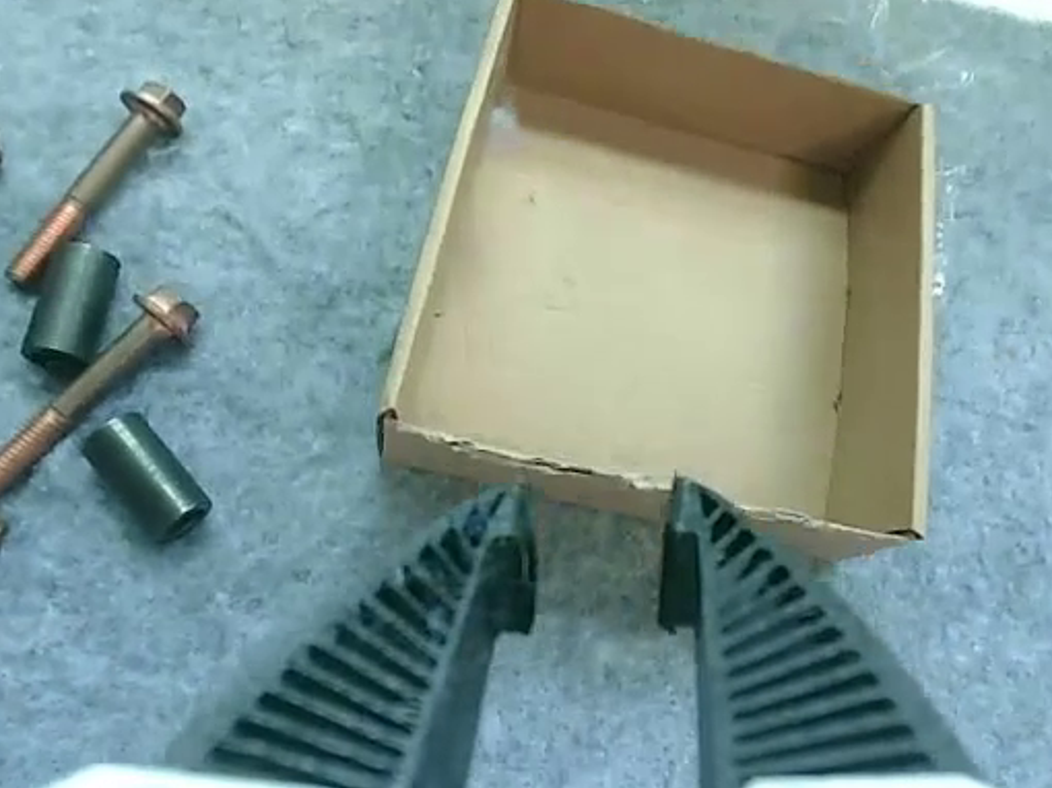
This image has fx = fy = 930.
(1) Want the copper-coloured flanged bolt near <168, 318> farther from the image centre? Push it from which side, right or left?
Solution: Right
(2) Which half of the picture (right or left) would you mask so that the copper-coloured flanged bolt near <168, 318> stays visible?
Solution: Right
